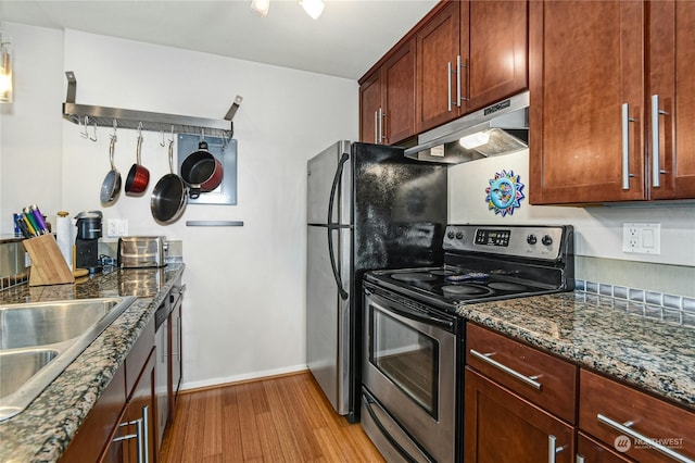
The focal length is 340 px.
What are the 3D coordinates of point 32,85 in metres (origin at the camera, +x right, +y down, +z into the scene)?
(-1.96, -0.91, 2.10)

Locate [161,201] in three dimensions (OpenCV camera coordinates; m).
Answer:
(-1.29, -0.21, 2.33)

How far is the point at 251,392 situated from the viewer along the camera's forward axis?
2.40 m

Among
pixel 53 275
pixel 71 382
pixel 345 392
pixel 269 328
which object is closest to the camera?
pixel 71 382

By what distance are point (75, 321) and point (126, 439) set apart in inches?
21.7

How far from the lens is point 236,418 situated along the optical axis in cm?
208

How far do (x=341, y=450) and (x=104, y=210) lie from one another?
82.5 inches

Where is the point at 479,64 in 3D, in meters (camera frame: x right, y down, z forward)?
(0.62, -0.78, 1.59)

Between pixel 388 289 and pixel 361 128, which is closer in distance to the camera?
pixel 388 289

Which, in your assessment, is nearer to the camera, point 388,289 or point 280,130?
point 388,289

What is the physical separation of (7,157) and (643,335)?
3.15 meters

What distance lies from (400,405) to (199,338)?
5.19 ft

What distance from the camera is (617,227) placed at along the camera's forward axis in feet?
4.58

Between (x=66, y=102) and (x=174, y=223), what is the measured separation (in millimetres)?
929

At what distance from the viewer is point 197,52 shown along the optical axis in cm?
242

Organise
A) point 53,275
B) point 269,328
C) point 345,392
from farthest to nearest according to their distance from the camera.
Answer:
point 269,328 > point 345,392 > point 53,275

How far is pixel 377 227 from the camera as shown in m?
2.04

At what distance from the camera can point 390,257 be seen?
2.09m

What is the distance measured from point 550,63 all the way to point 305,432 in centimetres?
217

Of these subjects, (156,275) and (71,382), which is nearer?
(71,382)

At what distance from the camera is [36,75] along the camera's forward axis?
2.11 metres

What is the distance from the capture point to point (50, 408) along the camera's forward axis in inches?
22.8

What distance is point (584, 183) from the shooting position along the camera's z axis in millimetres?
1175
